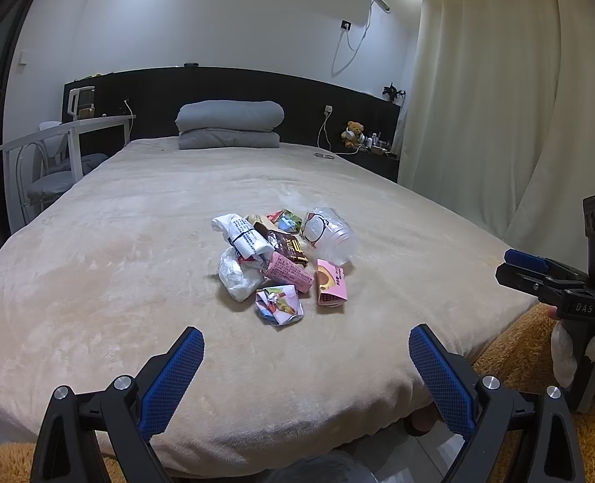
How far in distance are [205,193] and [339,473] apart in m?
0.725

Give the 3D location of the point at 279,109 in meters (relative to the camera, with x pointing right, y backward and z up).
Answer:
(-0.121, -1.525, 0.865)

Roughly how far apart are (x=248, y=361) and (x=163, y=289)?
5.92 inches

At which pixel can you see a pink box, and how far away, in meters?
(290, 272), 0.317 meters

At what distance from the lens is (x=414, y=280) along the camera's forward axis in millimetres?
415

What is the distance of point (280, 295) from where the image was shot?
298mm

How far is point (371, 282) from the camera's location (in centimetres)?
39.0

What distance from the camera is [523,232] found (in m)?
0.974

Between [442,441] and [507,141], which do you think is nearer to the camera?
[442,441]

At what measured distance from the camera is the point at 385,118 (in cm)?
223.3

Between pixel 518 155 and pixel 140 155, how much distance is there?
6.629 feet

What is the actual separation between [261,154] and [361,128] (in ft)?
4.062

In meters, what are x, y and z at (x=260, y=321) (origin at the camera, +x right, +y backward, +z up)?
(-0.044, -0.291, -0.093)

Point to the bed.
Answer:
[140, 239]

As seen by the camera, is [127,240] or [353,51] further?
[353,51]

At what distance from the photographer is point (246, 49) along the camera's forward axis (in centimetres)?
159.7

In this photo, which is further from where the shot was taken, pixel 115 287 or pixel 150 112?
pixel 150 112

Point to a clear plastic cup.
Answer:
[332,235]

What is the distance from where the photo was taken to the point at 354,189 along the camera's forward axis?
904 millimetres

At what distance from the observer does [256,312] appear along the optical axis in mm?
303
